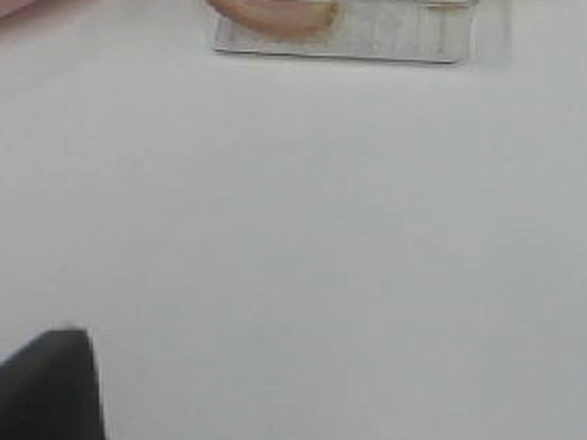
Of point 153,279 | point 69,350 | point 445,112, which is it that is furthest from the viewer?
point 445,112

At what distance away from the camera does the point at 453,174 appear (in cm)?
43.5

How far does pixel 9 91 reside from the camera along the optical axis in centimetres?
48.2

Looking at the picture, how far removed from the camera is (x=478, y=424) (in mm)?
372

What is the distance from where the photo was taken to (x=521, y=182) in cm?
42.9

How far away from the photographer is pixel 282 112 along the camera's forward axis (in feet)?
1.52

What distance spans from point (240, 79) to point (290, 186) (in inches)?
2.63

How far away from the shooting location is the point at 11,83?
485 millimetres

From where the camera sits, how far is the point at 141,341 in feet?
1.33

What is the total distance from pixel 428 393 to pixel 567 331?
59 mm

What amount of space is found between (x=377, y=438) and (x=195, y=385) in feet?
0.23

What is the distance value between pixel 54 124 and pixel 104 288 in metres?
0.09

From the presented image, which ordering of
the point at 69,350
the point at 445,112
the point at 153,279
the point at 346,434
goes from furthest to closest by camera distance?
the point at 445,112 > the point at 153,279 > the point at 346,434 > the point at 69,350

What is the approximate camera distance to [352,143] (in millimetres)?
449

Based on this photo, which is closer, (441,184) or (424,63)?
(441,184)

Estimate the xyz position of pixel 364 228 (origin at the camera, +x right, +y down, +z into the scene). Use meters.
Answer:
(0.029, 0.003, 0.424)

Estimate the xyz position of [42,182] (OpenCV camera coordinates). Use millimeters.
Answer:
(-104, -16, 452)

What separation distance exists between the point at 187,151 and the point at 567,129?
16.7 centimetres

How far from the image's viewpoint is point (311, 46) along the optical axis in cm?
47.5

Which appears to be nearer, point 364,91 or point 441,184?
point 441,184

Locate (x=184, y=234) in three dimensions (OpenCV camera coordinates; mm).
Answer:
(-43, 5, 430)

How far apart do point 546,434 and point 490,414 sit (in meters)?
0.02

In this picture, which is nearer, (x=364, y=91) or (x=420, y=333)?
(x=420, y=333)
